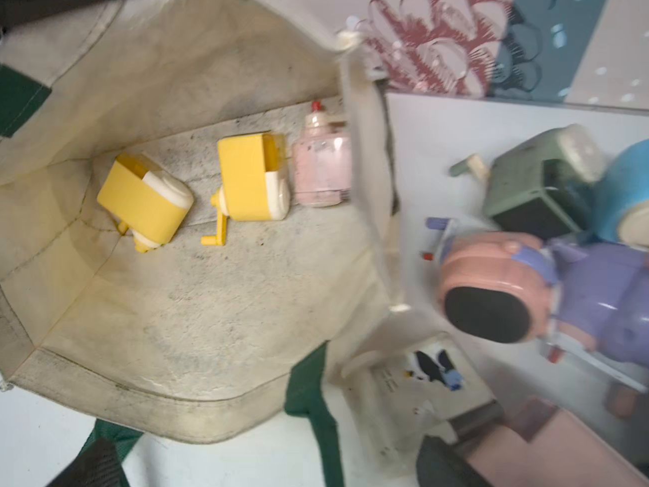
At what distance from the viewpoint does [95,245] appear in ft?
1.133

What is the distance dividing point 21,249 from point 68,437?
16.4cm

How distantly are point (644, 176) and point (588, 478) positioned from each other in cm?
20.0

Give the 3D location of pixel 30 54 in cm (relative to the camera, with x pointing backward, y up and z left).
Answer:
(-14.7, 8.6, 14.4)

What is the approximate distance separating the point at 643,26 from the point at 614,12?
0.032m

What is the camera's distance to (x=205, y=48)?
0.821ft

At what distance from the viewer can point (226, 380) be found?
275 mm

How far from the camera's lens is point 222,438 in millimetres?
240

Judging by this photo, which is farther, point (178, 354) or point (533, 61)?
point (533, 61)

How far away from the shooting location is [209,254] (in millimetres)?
363

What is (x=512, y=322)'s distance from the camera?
25.5 centimetres

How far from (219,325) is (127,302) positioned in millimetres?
103

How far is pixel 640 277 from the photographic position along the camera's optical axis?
25.1 centimetres

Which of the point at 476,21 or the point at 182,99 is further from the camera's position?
the point at 476,21

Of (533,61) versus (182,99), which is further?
(533,61)

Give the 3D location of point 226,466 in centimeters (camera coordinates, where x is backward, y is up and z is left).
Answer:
(-24.7, -16.4, 7.7)

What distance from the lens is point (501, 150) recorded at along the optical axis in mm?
424

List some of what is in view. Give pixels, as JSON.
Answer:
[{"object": "green strap", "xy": [326, 460]}]
